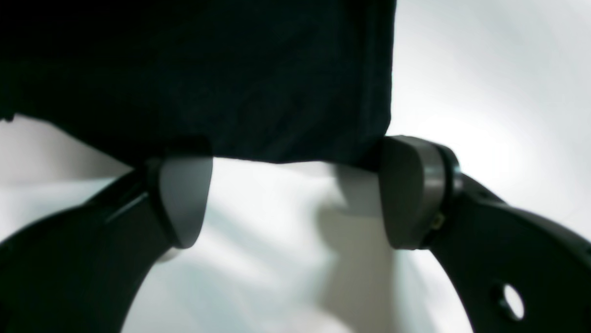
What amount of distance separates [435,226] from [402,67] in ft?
0.244

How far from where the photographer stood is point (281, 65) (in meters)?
0.107

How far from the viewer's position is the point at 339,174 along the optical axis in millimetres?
108

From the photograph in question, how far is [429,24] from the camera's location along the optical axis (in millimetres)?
118

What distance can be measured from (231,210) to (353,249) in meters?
0.053

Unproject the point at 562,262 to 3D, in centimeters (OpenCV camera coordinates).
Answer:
(5.0, 1.8, 4.7)

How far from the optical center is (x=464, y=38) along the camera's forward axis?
0.116 metres

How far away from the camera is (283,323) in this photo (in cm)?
10.3

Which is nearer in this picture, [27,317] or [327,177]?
[27,317]

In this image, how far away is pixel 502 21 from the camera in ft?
0.373

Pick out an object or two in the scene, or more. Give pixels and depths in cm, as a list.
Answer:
- t-shirt (204, 73): 11.9 cm

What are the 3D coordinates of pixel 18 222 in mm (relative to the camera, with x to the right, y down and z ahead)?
(-112, 23, 108)

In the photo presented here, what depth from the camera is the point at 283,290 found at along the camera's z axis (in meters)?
0.106

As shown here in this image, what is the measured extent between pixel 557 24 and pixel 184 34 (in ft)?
0.546

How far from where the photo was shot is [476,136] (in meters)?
0.112

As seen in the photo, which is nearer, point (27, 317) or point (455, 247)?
point (27, 317)

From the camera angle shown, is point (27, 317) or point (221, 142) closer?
point (27, 317)

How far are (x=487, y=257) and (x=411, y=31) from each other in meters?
0.100
